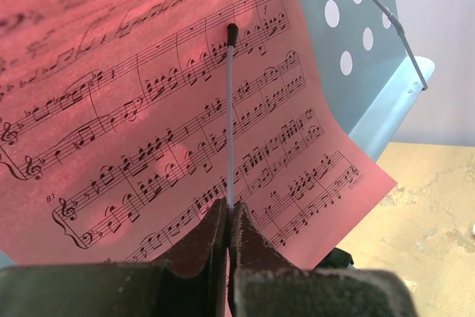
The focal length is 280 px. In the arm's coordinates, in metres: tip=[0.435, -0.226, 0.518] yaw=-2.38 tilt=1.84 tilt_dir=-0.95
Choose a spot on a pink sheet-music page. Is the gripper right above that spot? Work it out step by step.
Pink sheet-music page: pixel (127, 132)
Spot straight below the gripper: below the image
Error right in the image ≈ -0.027 m
Error up in the image ≈ 0.009 m
Image right, in the arm's axes = (cos(yaw), sin(yaw)) = (cos(-2.38), sin(-2.38)) = (-0.724, -0.690)
Image up, in the arm's axes = (-sin(yaw), cos(yaw)) = (0.690, -0.724)
Move = error right · image right + error up · image up = -0.027 · (-0.724, -0.690) + 0.009 · (0.690, -0.724) = (0.026, 0.012) m
New position = tip + move = (0.435, -0.226) + (0.026, 0.012) = (0.461, -0.214) m
Distance to move = √(0.026² + 0.012²) = 0.029 m
Lined up (within 0.02 m)? 0.029 ≥ 0.02, so no
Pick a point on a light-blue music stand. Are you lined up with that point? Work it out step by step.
Light-blue music stand: pixel (365, 86)
Spot straight below the gripper: below the image
Error right in the image ≈ 0.116 m
Error up in the image ≈ 0.148 m
Image right, in the arm's axes = (cos(yaw), sin(yaw)) = (cos(-2.38), sin(-2.38)) = (-0.724, -0.690)
Image up, in the arm's axes = (-sin(yaw), cos(yaw)) = (0.690, -0.724)
Move = error right · image right + error up · image up = 0.116 · (-0.724, -0.690) + 0.148 · (0.690, -0.724) = (0.018, -0.187) m
New position = tip + move = (0.435, -0.226) + (0.018, -0.187) = (0.453, -0.413) m
Distance to move = √(0.018² + (-0.187)²) = 0.188 m
Lined up (within 0.02 m)? 0.188 ≥ 0.02, so no
